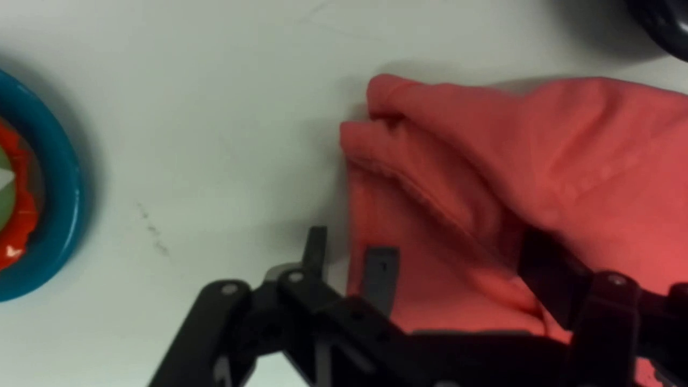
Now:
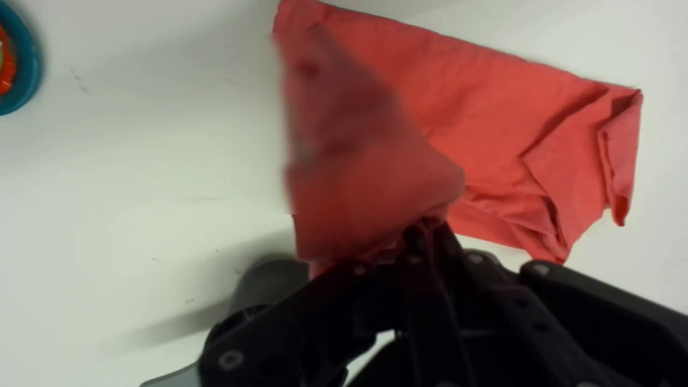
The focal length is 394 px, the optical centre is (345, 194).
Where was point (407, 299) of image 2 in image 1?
on the gripper
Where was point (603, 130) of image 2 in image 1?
out of view
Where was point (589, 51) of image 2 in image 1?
out of view
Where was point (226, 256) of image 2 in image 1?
out of view
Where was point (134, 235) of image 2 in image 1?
out of view
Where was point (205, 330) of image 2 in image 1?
out of view
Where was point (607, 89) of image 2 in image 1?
out of view
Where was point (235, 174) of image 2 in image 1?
out of view
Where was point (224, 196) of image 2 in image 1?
out of view
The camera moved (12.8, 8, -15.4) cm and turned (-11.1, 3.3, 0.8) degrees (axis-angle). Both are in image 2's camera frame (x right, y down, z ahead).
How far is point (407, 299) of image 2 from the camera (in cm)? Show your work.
In image 1: it moves with the camera, so can't triangulate
Estimated depth ≈ 10.0 cm
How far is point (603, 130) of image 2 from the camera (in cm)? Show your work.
In image 1: out of view, so can't triangulate
Estimated depth ≈ 34.5 cm
